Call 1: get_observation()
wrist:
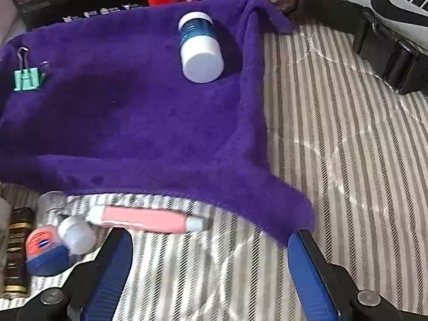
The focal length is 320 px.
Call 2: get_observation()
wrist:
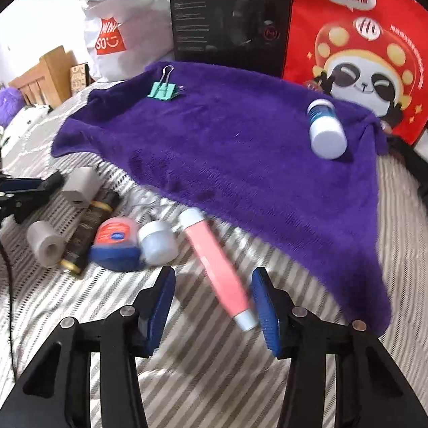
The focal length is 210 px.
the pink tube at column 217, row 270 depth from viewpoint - 12 cm.
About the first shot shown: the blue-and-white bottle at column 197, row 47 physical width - 4 cm.
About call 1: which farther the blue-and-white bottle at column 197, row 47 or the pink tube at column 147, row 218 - The blue-and-white bottle.
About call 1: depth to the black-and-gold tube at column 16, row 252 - 22 cm.
